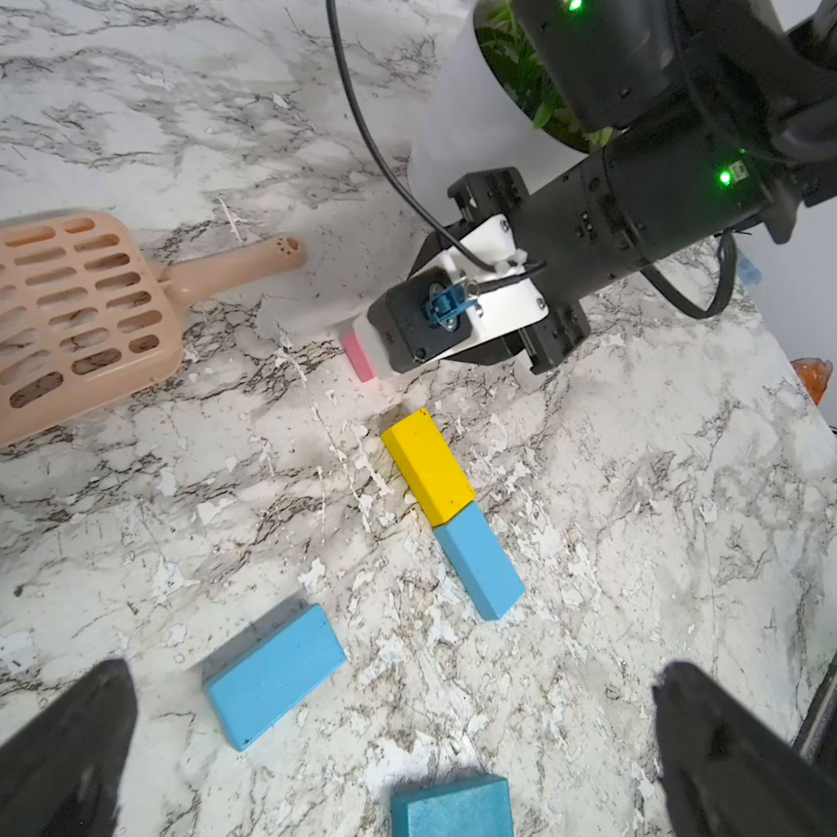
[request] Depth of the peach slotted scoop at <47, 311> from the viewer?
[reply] The depth is 9.4 in.
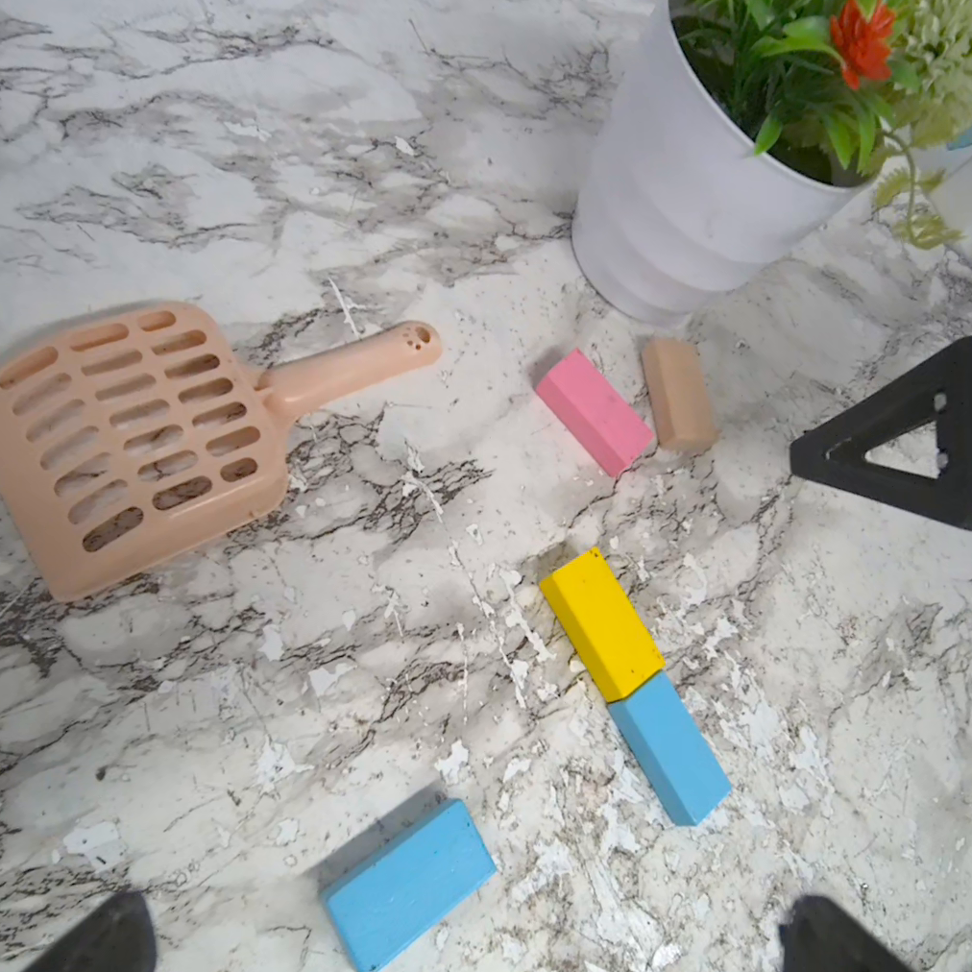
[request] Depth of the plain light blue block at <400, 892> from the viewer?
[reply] The depth is 8.9 in.
